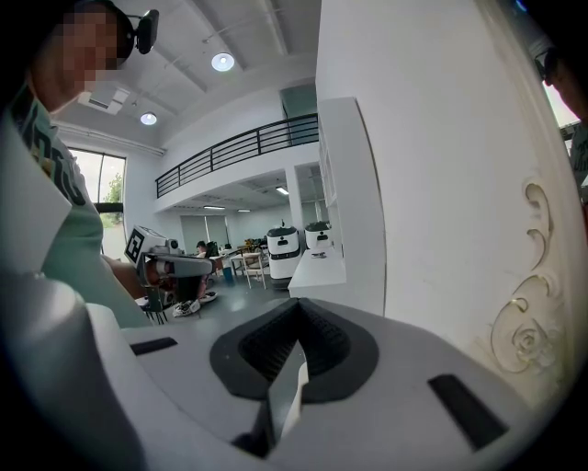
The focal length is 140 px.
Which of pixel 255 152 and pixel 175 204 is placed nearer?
pixel 255 152

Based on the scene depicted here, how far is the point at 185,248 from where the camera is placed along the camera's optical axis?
4807 millimetres

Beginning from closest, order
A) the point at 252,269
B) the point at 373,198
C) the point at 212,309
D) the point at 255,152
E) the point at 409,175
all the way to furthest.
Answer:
1. the point at 409,175
2. the point at 373,198
3. the point at 212,309
4. the point at 252,269
5. the point at 255,152

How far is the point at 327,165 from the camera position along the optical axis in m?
0.960

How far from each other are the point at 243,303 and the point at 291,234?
1.392 m

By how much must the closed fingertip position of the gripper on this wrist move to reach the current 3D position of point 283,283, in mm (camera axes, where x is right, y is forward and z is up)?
(-207, 2145, -793)

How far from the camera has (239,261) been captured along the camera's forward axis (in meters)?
3.554

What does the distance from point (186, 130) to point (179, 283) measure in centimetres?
604.2

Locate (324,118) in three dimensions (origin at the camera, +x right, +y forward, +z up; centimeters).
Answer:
(17.3, 69.2, 70.0)

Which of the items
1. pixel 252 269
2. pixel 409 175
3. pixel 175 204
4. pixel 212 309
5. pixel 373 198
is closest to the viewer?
pixel 409 175

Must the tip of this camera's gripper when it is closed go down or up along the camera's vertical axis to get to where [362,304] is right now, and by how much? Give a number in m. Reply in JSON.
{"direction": "down", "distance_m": 0.401}

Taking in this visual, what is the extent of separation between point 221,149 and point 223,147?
72 mm

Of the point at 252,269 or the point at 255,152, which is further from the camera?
the point at 255,152

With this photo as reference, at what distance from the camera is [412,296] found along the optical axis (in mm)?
458

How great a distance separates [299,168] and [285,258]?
2260mm

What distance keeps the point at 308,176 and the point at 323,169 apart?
2.573 metres

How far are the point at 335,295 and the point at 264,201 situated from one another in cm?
543.3

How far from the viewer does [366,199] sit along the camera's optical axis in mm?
713

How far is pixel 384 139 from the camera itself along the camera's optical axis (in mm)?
512

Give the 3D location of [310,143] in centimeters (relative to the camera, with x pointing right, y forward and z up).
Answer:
(32.4, 272.1, 198.1)

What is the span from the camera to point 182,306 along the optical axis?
168.8 centimetres

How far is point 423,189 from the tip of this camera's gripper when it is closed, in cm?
53.5

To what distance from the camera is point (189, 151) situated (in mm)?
3443

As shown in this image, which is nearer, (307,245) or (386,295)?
(386,295)

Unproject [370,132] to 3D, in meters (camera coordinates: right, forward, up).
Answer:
(0.418, 0.624, 0.564)

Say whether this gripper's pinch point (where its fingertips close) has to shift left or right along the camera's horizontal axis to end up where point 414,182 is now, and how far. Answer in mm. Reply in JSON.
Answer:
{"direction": "right", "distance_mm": 432}

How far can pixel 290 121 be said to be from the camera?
2.846m
